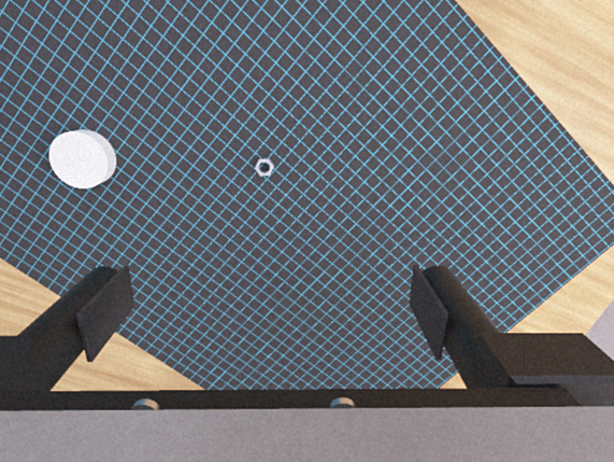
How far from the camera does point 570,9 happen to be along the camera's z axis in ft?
0.891

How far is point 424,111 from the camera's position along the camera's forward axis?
0.964 ft

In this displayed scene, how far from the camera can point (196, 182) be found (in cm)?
30.9

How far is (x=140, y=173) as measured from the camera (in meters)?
0.306

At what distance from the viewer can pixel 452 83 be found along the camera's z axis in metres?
0.287

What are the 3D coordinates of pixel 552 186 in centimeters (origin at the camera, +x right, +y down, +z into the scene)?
(20.4, -3.7, 31.8)

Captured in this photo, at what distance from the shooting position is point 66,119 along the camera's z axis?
0.290 meters

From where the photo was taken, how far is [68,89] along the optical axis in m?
0.282

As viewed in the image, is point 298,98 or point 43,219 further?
point 43,219

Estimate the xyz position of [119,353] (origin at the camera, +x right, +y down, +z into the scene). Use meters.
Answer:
(-0.177, 0.116, 0.365)

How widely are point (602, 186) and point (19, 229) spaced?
487mm

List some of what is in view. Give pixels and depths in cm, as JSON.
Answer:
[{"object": "nut", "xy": [265, 172], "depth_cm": 30.2}, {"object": "cap", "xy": [82, 158], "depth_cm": 28.6}]

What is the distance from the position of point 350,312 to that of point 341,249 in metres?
0.064

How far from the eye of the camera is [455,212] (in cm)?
32.4

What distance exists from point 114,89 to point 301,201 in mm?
164

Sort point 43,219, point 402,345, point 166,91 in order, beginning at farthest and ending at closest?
point 402,345 → point 43,219 → point 166,91

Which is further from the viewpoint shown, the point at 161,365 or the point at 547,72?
the point at 161,365

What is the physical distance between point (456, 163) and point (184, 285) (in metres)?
0.254
